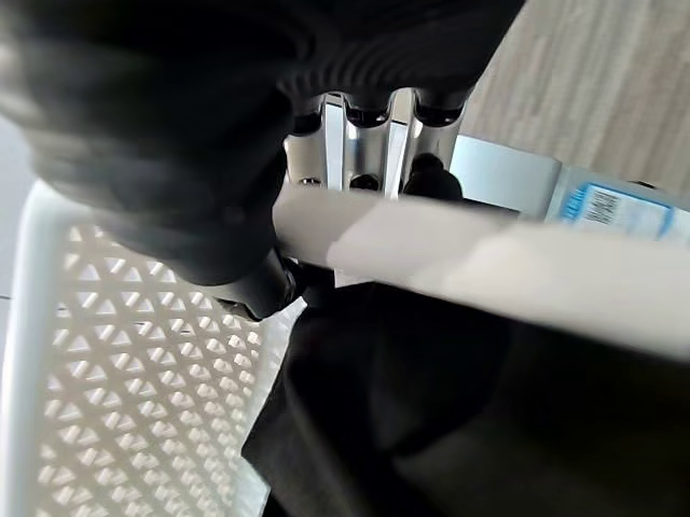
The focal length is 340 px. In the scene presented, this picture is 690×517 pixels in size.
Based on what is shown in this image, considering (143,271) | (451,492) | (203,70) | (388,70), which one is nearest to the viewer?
(203,70)

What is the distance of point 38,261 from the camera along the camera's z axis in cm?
11.7

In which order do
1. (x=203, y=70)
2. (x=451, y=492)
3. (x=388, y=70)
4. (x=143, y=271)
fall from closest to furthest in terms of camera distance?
(x=203, y=70) → (x=388, y=70) → (x=451, y=492) → (x=143, y=271)

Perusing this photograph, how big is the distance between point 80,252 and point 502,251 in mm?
141

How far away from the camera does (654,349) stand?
80 millimetres

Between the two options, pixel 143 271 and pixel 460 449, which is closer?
pixel 460 449

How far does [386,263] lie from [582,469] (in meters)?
0.072

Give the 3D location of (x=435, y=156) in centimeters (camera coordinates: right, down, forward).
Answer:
(4.0, -4.4, 12.8)

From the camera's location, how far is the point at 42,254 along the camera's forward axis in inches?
4.60

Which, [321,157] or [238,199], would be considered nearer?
[238,199]

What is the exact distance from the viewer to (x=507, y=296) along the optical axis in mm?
88

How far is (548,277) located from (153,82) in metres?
0.089

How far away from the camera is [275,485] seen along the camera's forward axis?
12.1 centimetres

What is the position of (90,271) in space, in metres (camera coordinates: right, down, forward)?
(-0.091, -0.001, 0.131)

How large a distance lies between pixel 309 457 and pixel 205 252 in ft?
0.259

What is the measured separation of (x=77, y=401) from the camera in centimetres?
14.2

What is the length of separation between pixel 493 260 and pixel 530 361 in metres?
0.036

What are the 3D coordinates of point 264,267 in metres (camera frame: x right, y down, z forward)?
(-0.016, -0.002, 0.084)

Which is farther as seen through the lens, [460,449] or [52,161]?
[460,449]

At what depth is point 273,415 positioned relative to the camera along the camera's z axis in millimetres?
124

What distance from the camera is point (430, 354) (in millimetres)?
109

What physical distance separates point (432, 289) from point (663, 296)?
1.97 inches

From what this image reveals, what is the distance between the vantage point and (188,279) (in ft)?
0.255
